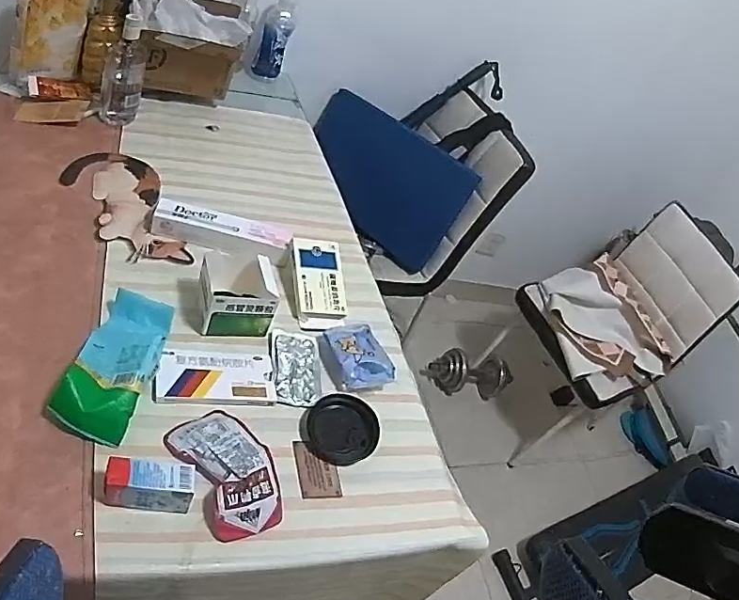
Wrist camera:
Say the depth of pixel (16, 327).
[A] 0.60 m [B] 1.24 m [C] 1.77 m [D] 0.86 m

[A] 0.60 m

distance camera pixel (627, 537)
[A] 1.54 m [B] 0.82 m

[A] 1.54 m

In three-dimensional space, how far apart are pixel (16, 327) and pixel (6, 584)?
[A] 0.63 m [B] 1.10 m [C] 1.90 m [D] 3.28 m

[A] 0.63 m

